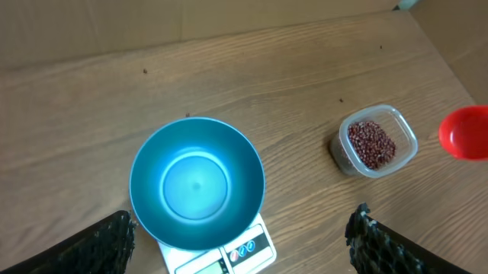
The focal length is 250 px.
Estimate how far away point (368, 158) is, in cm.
45.7
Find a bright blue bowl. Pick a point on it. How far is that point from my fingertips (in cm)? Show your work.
Where the fingertips would meet: pixel (242, 225), depth ≈ 9.5 cm
Bright blue bowl: pixel (197, 183), depth ≈ 36.5 cm
Forward = object depth − fingertip depth = 36.5 − 9.5 = 27.0 cm
Right of the fingertips ≈ -7.0 cm
Down from the fingertips ≈ 3.5 cm
Straight-line distance = √(forward² + right² + down²) = √(27.0² + (-7.0)² + 3.5²) = 28.1 cm
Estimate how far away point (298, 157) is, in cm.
47.3
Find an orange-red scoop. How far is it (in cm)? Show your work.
Location: (463, 129)
Edge pixels: (463, 108), (463, 158)
Size in the image = 158 − 108 = 50 px
Real size ≈ 5.9 cm
Depth = focal length × real size / size in the image = 250 × 5.9 / 50 = 29.5 cm
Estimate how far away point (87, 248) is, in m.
0.069
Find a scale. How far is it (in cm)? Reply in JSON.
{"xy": [246, 255], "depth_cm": 36.9}
